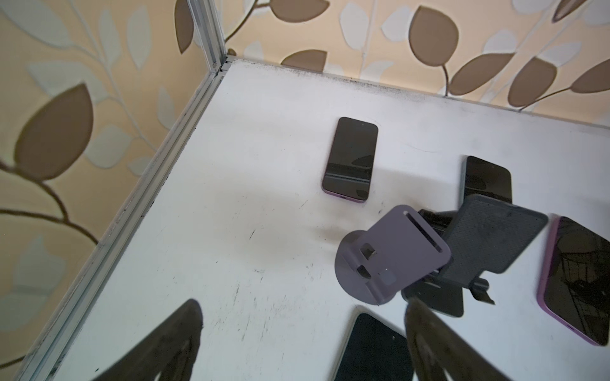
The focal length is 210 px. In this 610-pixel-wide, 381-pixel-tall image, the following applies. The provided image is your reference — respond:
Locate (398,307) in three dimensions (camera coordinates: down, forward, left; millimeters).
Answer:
(132, 251, -111)

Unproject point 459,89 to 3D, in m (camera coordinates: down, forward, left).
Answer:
(-0.197, 0.449, -0.329)

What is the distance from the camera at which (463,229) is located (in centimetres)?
19.8

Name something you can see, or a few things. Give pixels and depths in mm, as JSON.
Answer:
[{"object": "empty purple round-based stand", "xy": [396, 251], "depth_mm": 199}, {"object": "purple-edged phone", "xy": [349, 159], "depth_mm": 338}]

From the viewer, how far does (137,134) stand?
1.062 feet

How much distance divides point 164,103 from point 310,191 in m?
0.289

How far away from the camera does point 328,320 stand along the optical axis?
241 mm

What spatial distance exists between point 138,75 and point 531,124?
2.262 feet

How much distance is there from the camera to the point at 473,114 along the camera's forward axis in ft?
1.367

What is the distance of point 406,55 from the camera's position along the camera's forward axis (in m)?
0.418

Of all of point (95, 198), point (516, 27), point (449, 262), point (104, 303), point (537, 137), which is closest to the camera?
point (449, 262)

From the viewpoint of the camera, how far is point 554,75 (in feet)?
1.308

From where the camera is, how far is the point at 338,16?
1.283 ft

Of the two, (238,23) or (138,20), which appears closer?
(138,20)

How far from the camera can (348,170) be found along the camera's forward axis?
0.328 meters

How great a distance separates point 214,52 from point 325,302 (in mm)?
497

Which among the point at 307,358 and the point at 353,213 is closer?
the point at 307,358

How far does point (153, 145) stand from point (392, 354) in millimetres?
444
